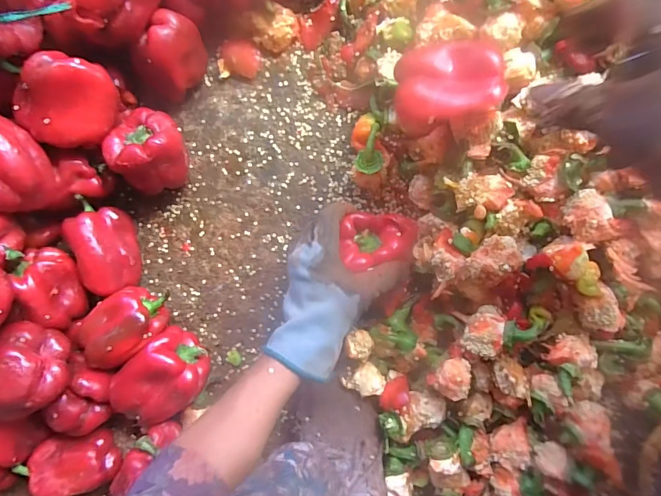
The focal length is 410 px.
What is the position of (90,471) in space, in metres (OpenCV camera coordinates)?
(-0.250, 0.231, 0.417)

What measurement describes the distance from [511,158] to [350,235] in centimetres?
16.3

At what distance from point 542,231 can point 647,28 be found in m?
0.186

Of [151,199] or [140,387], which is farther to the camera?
[151,199]

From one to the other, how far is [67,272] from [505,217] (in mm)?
440

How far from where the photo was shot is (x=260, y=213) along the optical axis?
0.460m

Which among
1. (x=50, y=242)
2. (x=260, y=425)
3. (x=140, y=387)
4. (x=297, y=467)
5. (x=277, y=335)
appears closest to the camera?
(x=297, y=467)

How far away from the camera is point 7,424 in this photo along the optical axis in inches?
15.39

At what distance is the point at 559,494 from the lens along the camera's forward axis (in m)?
0.388

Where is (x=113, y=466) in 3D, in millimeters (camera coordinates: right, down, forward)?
(-240, 241, 446)

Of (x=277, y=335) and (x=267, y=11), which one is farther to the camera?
(x=267, y=11)

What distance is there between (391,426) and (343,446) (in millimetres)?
52

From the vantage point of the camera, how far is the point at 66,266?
41.1 centimetres

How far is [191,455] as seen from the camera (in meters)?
0.279

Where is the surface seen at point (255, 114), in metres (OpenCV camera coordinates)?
(-0.083, -0.148, 0.447)

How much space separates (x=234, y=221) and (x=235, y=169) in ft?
0.193

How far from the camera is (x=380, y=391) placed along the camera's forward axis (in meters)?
0.404

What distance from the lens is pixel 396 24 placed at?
383mm

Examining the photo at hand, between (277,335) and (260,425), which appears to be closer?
(260,425)

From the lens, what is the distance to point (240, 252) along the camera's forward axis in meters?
0.465

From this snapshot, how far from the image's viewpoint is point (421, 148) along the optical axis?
386 millimetres

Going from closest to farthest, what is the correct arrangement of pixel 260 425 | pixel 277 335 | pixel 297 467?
pixel 297 467 → pixel 260 425 → pixel 277 335

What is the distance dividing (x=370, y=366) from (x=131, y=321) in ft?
0.807
